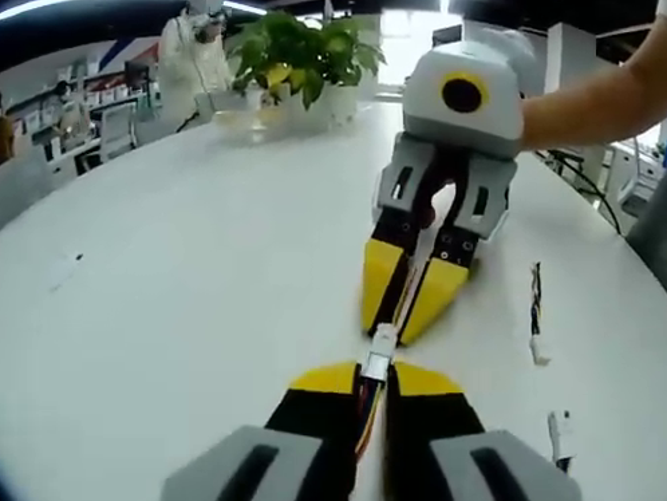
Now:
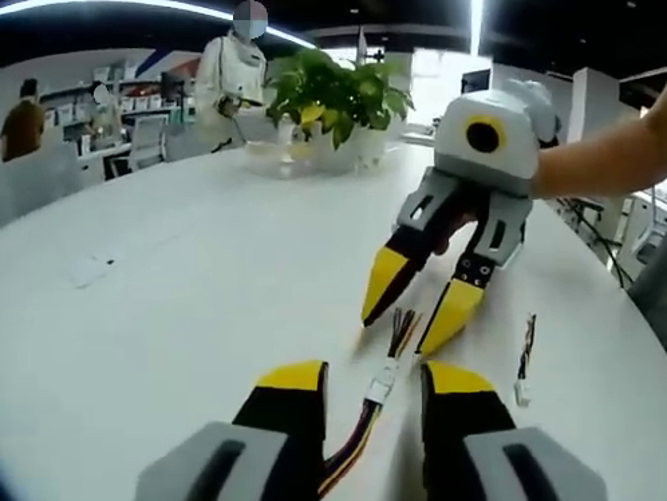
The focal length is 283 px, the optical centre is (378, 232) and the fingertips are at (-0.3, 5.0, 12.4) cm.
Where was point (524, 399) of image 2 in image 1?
[542, 358]
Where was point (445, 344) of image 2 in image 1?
[432, 323]
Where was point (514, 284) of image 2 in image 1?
[507, 240]
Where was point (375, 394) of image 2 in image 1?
[374, 369]
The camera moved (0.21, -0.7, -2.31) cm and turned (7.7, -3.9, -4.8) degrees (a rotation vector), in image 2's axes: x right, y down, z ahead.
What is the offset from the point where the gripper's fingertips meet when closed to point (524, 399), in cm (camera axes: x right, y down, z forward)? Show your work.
In image 1: (542, 358)
Lens distortion: too large to triangulate
Estimated depth ≈ 13.3 cm
Right of the camera ≈ 8.8 cm
Down from the camera ≈ 10.1 cm
From the fingertips = (right, down, depth) - fingertips = (8.8, 10.1, 13.3) - (-0.3, 5.0, 12.4) = (9.1, 5.1, 0.9) cm
Between the fingers? no
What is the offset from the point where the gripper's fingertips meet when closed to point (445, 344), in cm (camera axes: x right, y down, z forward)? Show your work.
In image 1: (432, 323)
Lens distortion: too large to triangulate
Estimated depth ≈ 18.4 cm
Right of the camera ≈ 4.7 cm
Down from the camera ≈ 7.9 cm
From the fingertips = (right, down, depth) - fingertips = (4.7, 7.9, 18.4) - (-0.3, 5.0, 12.4) = (5.0, 2.9, 6.0) cm
Between the fingers? no
